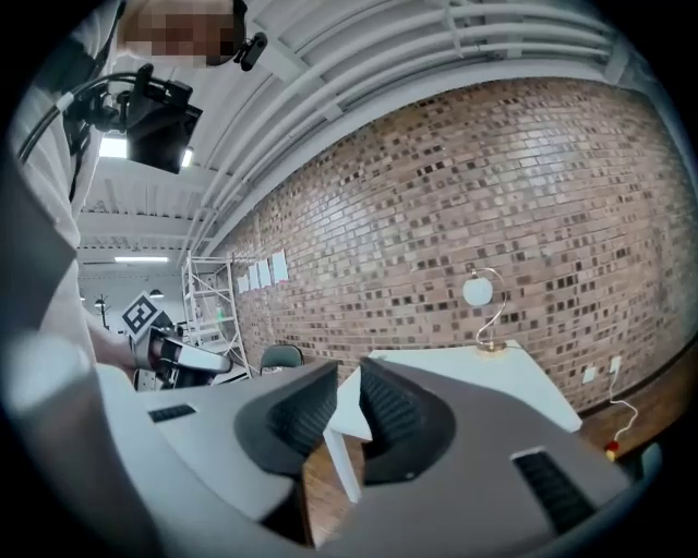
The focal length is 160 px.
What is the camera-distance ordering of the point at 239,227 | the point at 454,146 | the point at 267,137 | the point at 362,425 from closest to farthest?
the point at 362,425, the point at 454,146, the point at 267,137, the point at 239,227

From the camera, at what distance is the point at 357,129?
1.059m

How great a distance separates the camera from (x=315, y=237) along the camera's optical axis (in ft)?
4.210

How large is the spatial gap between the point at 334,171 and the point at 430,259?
38.99 inches

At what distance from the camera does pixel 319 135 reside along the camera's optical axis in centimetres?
124.9

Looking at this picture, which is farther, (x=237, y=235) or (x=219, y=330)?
(x=219, y=330)

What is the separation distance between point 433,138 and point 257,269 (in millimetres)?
2025

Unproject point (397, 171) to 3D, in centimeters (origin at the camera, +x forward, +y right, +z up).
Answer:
(92.3, 31.5, 66.7)

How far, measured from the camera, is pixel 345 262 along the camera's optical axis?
3.759 ft

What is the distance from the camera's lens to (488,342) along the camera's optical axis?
687mm

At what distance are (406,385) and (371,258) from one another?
0.991m

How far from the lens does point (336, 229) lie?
1.178 meters

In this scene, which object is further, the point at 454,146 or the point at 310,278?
the point at 310,278

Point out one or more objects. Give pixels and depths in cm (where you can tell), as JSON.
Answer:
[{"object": "white table", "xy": [491, 376]}, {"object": "lamp", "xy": [480, 292], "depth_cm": 60.8}]

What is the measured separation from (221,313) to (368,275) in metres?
2.227

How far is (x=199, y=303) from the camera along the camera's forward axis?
7.054ft

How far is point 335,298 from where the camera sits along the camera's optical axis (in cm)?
119.9

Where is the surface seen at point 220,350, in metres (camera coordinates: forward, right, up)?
(1.885, -1.824, -1.070)
